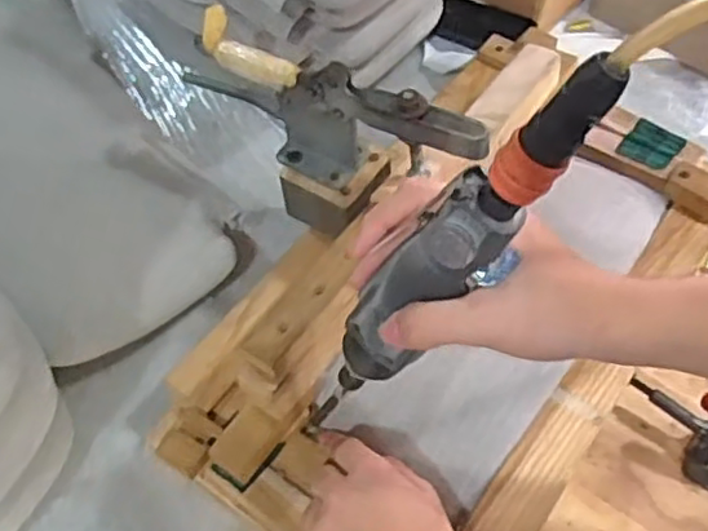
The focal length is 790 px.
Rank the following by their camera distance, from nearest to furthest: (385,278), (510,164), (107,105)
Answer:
(510,164) < (385,278) < (107,105)

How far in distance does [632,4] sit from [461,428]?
545 mm

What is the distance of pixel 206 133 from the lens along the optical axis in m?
0.849

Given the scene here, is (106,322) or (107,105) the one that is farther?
(107,105)

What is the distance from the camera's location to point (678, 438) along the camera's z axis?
64.7 cm

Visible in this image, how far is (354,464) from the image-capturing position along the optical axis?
0.526 m

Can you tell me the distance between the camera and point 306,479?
0.576 metres

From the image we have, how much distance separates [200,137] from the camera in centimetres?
84.8

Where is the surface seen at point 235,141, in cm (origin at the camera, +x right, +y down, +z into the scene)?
(-12.2, -12.7, 81.9)

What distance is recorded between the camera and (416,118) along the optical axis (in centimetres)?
55.5

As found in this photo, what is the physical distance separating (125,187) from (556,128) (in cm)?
49.1

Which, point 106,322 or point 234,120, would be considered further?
point 234,120

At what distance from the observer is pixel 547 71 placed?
705 mm

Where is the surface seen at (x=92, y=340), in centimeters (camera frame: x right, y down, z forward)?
(-21.2, 6.1, 64.1)

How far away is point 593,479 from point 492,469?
0.099 metres

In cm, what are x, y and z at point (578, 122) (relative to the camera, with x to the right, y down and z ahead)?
(9.0, -5.7, 32.0)

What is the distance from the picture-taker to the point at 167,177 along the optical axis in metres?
0.723

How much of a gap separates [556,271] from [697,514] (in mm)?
323

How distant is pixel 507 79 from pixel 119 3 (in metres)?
0.495

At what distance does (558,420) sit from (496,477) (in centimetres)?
7.0

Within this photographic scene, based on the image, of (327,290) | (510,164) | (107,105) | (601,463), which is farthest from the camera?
(107,105)

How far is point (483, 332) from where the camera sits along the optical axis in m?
0.403
